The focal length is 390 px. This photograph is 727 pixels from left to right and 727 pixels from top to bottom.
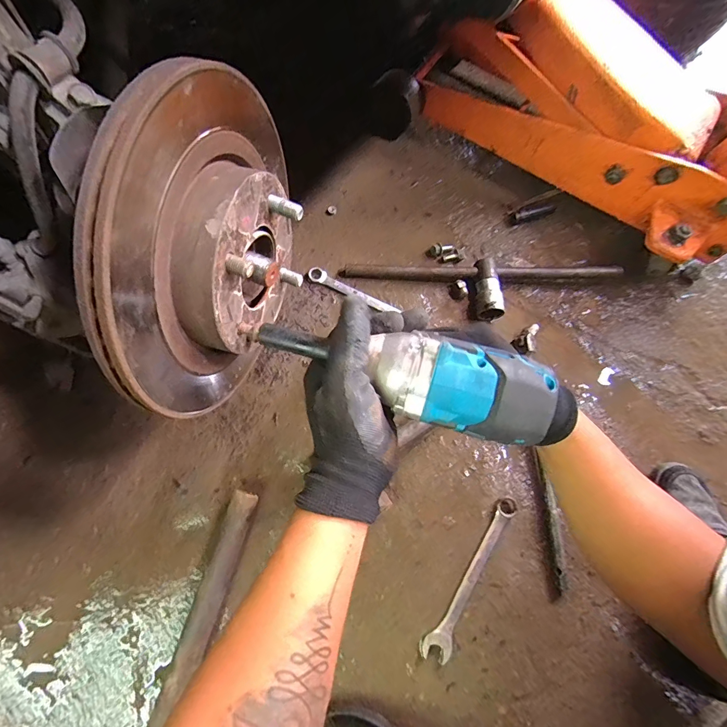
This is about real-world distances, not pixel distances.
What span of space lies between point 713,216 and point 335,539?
2.336ft

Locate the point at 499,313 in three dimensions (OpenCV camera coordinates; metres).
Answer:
(0.212, -0.078, 0.612)

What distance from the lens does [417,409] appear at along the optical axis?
0.257 meters

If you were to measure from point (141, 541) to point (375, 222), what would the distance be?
0.606 m

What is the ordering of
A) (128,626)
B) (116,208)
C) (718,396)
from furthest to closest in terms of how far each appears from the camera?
(718,396), (128,626), (116,208)

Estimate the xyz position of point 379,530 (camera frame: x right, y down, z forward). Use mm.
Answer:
(22, 228, 535)

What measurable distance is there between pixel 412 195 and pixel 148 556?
699 mm

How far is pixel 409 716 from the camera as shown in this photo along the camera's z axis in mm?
480

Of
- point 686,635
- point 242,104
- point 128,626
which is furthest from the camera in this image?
point 128,626

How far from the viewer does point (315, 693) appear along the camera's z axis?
210mm

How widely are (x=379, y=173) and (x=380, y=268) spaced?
200 mm

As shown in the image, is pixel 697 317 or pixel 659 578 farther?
pixel 697 317

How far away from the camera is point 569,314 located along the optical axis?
64.8 cm

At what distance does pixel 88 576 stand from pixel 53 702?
0.441 feet

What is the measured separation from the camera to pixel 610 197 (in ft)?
2.164

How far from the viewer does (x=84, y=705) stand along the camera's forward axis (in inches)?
18.33

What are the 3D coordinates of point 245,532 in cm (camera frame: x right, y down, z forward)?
(-15.3, 21.9, 50.8)

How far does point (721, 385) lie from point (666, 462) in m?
0.171

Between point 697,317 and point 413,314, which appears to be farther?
point 697,317

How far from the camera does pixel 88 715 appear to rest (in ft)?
1.519

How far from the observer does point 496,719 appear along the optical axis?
483 millimetres

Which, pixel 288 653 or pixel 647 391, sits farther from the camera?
pixel 647 391

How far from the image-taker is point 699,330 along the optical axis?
25.70 inches
